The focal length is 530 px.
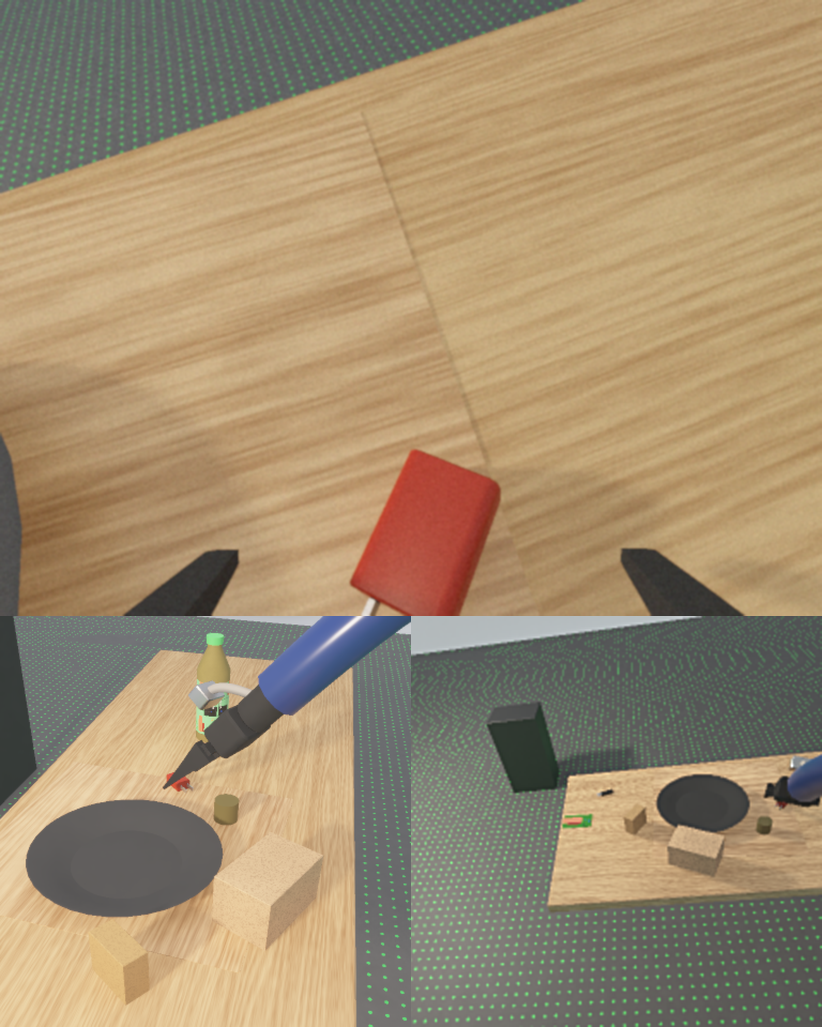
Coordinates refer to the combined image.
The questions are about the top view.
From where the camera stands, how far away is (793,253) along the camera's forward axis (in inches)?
6.88

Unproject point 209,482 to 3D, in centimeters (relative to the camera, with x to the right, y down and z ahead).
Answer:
(-6.0, 5.2, 15.8)

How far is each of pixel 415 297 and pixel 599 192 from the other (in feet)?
0.274

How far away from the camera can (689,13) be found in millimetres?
266

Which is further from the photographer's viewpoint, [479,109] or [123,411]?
[479,109]

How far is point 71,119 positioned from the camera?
189.2cm

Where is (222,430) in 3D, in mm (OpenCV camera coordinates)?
(-60, 39, 168)

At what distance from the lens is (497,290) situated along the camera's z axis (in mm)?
184

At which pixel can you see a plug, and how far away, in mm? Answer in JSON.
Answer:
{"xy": [428, 540], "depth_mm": 124}

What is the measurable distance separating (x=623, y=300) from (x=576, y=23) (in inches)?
7.02

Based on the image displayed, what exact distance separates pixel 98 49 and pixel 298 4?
33.64 inches

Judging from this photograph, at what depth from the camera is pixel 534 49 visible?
26.8 centimetres

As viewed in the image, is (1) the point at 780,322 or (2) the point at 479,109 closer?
(1) the point at 780,322

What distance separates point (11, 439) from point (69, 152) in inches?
77.34

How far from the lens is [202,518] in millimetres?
152

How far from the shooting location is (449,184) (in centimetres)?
22.0

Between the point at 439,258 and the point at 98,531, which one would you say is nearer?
the point at 98,531

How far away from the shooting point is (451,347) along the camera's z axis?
17.4 cm
